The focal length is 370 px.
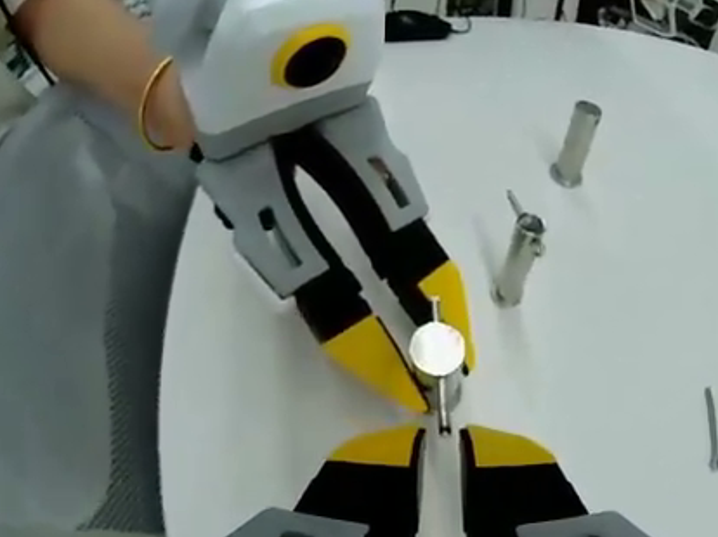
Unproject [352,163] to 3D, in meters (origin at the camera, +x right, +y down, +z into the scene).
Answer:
(-0.003, -0.043, 0.149)

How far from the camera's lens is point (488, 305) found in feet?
0.641

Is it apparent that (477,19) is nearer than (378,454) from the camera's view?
No

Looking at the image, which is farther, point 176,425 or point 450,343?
point 176,425

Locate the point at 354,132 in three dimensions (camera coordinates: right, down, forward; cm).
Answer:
(-0.3, -5.8, 15.2)

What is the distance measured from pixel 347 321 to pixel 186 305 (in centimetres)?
14.9

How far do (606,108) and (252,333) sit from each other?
1.254ft

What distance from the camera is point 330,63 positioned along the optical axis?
0.109 m

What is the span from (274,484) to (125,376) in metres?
0.147

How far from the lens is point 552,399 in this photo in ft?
0.523

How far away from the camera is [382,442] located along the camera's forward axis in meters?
0.099

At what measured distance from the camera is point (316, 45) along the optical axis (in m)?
0.097

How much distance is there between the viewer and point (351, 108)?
15.1 centimetres

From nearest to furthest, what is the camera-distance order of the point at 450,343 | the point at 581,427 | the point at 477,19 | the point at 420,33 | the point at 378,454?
the point at 378,454 → the point at 450,343 → the point at 581,427 → the point at 420,33 → the point at 477,19

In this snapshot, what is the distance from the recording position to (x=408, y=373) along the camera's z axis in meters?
0.136

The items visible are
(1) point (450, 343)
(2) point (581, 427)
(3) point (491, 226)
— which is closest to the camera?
(1) point (450, 343)

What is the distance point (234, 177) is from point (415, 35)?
0.398 metres

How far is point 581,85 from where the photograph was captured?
0.318m

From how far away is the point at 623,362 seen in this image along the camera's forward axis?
160 mm

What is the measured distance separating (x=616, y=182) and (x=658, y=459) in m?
0.210

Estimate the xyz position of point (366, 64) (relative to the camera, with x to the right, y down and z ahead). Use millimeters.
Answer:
(0, -76, 123)

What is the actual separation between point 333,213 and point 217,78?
0.160 meters

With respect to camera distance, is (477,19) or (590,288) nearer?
(590,288)
